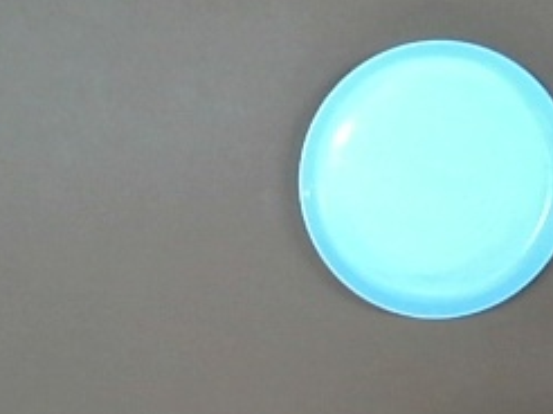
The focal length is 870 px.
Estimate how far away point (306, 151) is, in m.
0.59
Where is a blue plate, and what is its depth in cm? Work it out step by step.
Location: (439, 158)
Edges: (376, 302), (499, 54)
Size in the image = √((499 − 376)² + (302 − 54)²) = 277 px
Actual size ≈ 18.5 cm
Depth = focal length × actual size ÷ size in the image = 870 × 18.5 ÷ 277 = 58.1 cm
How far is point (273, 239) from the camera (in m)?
0.62
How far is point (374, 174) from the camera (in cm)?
60.1
